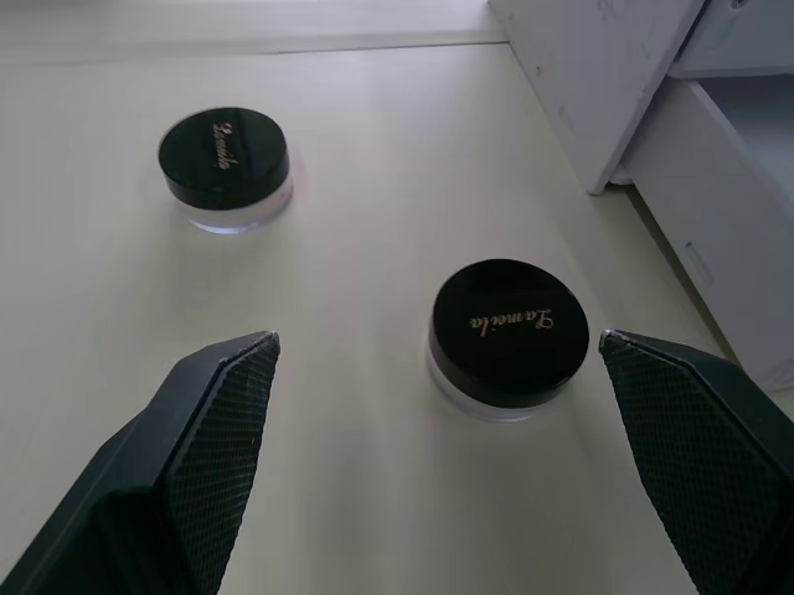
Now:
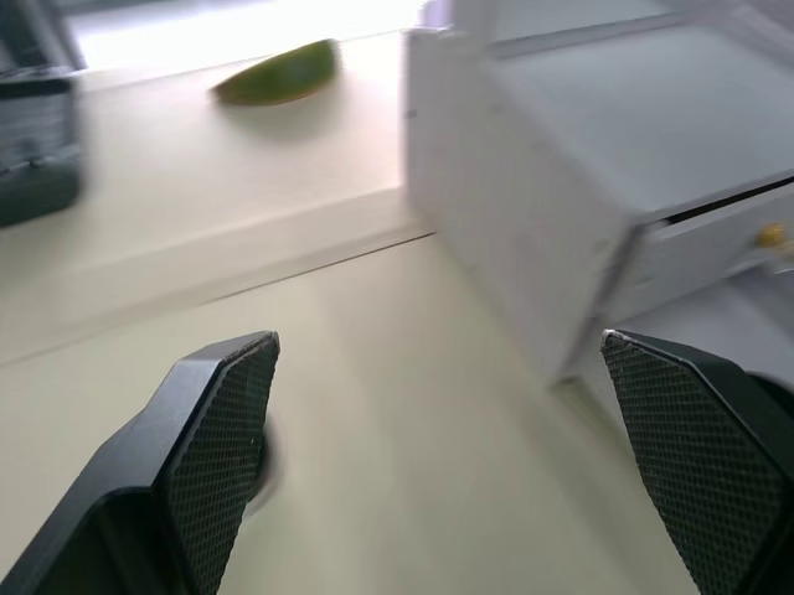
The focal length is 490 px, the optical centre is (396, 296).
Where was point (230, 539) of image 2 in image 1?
on the gripper
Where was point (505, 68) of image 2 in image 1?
out of view
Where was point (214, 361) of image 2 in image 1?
on the gripper
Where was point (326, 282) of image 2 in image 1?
[383, 61]
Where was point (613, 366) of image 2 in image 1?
on the gripper
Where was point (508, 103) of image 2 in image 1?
out of view
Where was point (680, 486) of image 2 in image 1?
on the gripper
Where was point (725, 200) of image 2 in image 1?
out of view
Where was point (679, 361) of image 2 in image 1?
on the gripper
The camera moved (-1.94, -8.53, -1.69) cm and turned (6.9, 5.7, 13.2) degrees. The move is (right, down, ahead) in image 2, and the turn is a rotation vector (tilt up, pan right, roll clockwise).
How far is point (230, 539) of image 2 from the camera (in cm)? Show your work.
Match in image 1: it moves with the camera, so can't triangulate
Depth ≈ 7.3 cm
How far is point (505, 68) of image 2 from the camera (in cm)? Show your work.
Match in image 1: out of view, so can't triangulate
Depth ≈ 23.9 cm
